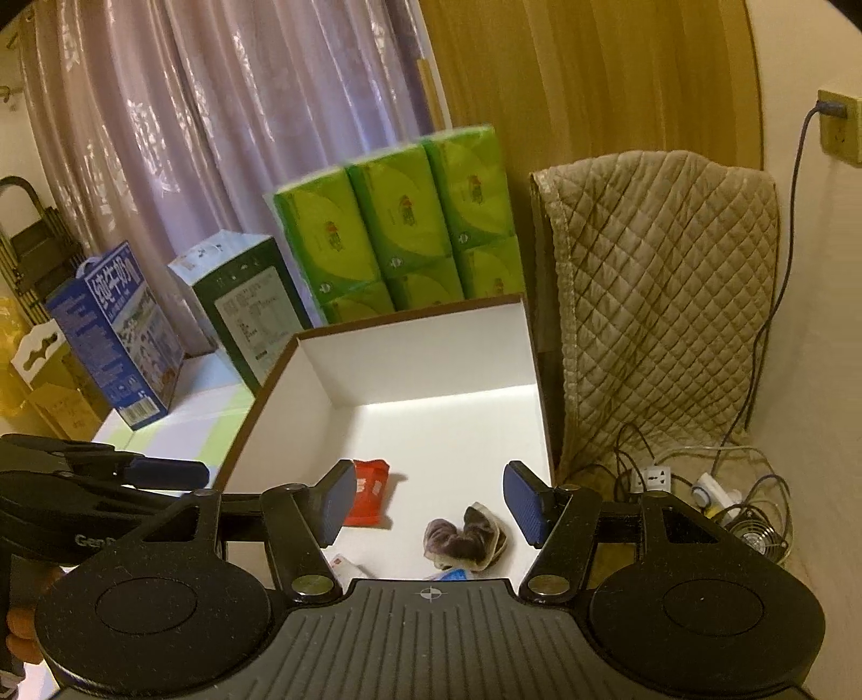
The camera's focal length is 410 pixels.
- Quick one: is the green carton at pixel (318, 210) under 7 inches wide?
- yes
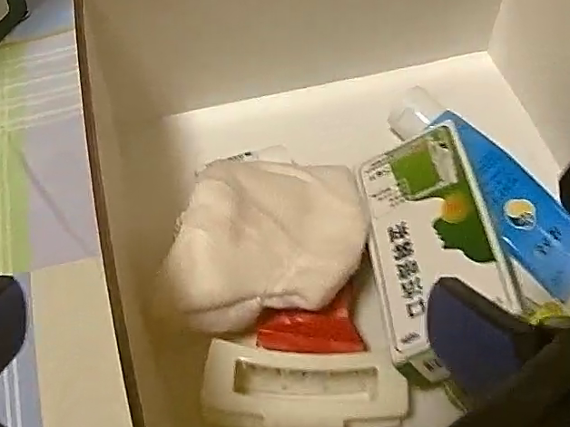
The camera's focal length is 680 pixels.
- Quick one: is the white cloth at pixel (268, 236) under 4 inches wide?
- yes
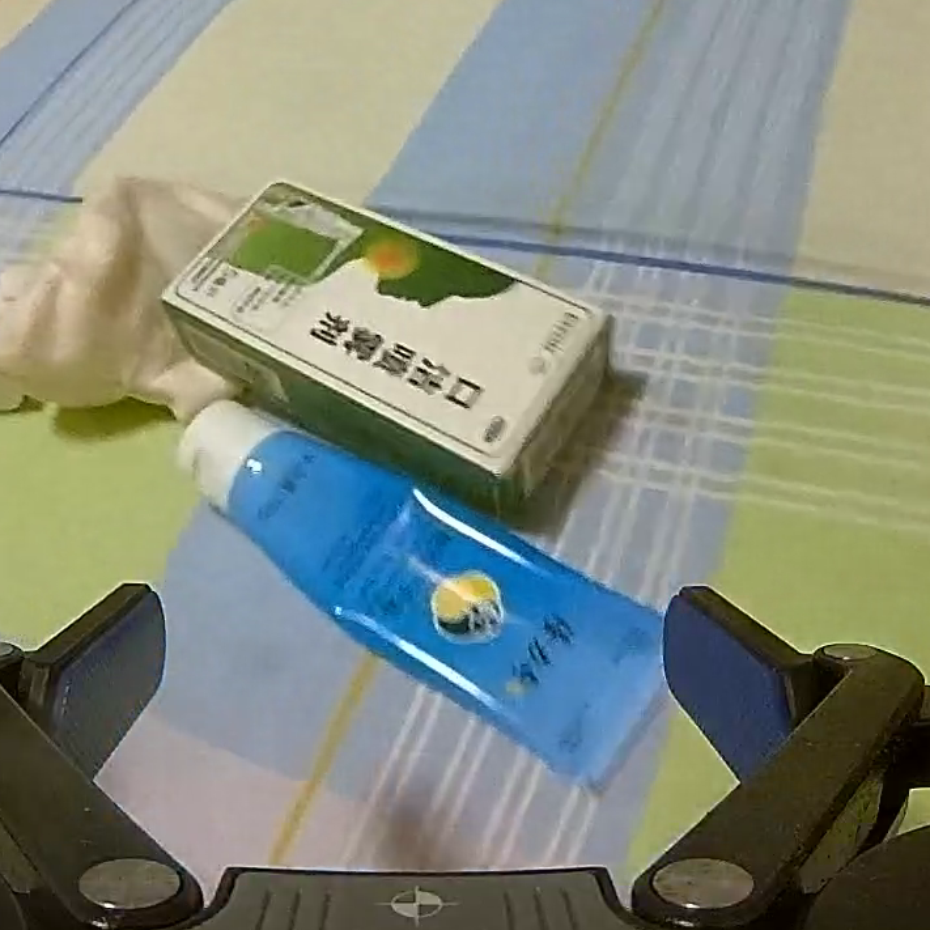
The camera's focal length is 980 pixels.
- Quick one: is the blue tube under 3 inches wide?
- yes
